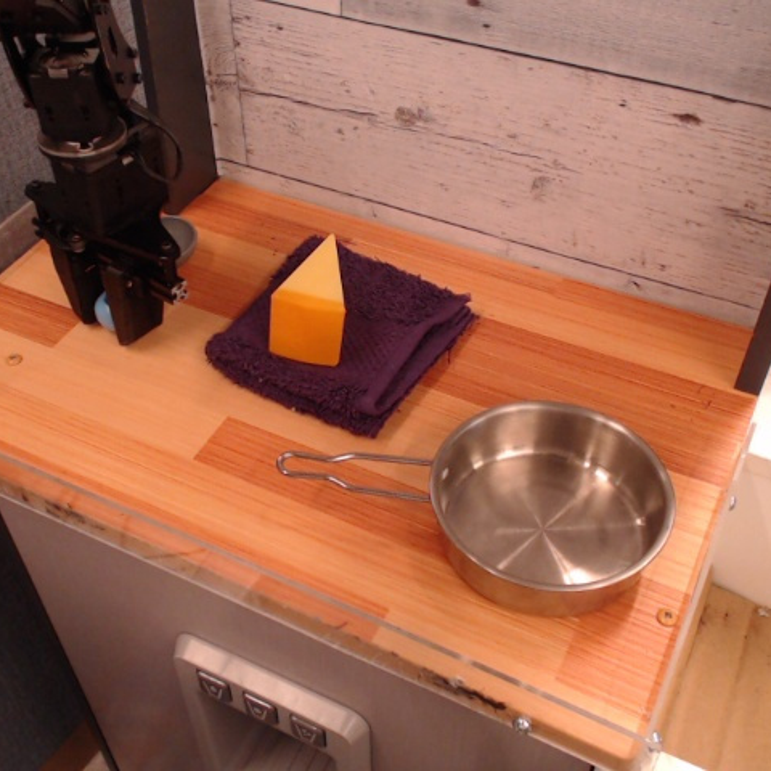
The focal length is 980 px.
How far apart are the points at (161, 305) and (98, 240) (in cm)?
5.2
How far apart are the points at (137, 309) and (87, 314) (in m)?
0.038
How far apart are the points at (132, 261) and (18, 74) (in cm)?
9.6
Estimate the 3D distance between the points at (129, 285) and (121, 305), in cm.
1.4
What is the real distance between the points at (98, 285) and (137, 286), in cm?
5.0
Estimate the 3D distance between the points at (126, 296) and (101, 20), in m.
0.130
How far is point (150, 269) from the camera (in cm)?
47.4
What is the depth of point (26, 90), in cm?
42.9
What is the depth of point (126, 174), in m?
0.459
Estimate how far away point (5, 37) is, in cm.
40.6
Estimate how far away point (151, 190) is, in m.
0.478
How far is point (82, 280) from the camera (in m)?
0.505
